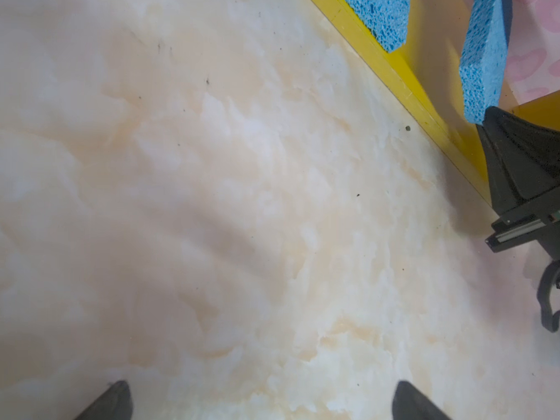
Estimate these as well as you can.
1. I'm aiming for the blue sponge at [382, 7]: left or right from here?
Right.
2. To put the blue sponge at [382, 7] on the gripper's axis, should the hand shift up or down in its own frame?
Up.
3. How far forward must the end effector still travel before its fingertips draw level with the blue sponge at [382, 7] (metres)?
Approx. 0.176 metres.
